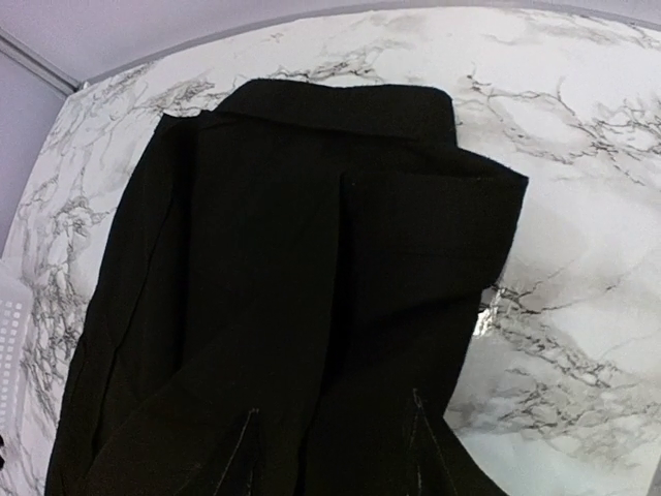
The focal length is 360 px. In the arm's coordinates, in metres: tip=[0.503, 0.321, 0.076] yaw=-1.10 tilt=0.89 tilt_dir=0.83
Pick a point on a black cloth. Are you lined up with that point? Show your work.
Black cloth: pixel (308, 242)
Spot straight below the gripper: (365, 412)
Gap right in the image ≈ -0.023 m
Gap up in the image ≈ 0.072 m
Image right, in the arm's axes = (cos(yaw), sin(yaw)) = (cos(-1.10), sin(-1.10)) = (0.454, -0.891)
Image up, in the arm's axes = (-sin(yaw), cos(yaw)) = (0.891, 0.454)
Move = gap right · image right + gap up · image up = -0.023 · (0.454, -0.891) + 0.072 · (0.891, 0.454) = (0.054, 0.053) m
Goal = tip + move = (0.503, 0.321) + (0.054, 0.053) = (0.557, 0.374) m
Length of the move = √(0.054² + 0.053²) = 0.076 m
Lined up (within 0.02 m)? 0.076 ≥ 0.02, so no
